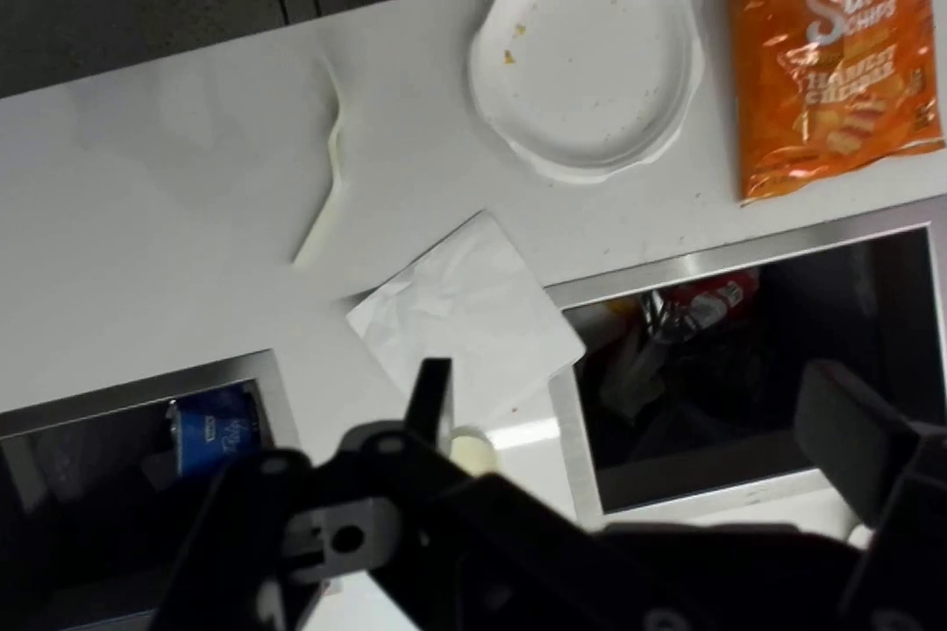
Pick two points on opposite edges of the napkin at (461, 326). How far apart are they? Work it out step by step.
Physical size ≈ 13.1 cm
Edge pixels: (414, 262), (526, 413)
Size in the image = √((526 − 414)² + (413 − 262)²) = 188 px
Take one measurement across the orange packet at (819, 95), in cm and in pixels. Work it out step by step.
Physical size ≈ 12.2 cm
Edge pixels: (738, 101), (936, 88)
Size in the image = √((936 − 738)² + (101 − 88)²) = 198 px
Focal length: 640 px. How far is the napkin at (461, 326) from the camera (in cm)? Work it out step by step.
Depth = focal length × physical size ÷ size in the image = 640 × 13.1 ÷ 188 = 44.6 cm
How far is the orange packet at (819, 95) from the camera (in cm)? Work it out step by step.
Depth = focal length × physical size ÷ size in the image = 640 × 12.2 ÷ 198 = 39.4 cm
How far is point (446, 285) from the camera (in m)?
0.436
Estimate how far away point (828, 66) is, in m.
0.369
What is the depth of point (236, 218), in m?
0.431
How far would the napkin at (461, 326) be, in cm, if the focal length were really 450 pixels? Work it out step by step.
Depth = focal length × physical size ÷ size in the image = 450 × 13.1 ÷ 188 = 31.4 cm
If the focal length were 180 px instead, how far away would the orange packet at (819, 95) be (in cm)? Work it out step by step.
Depth = focal length × physical size ÷ size in the image = 180 × 12.2 ÷ 198 = 11.1 cm
